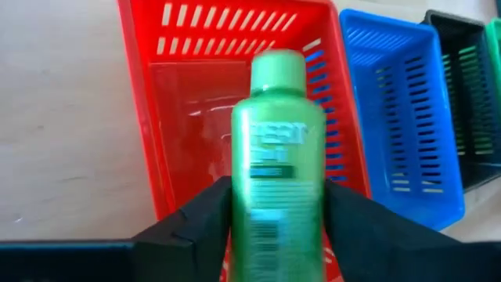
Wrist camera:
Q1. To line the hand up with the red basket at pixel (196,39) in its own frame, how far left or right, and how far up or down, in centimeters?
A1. 4.3 centimeters to the left, then 6.2 centimeters up

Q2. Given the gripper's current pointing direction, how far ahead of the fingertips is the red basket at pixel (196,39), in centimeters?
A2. 5.9 centimeters

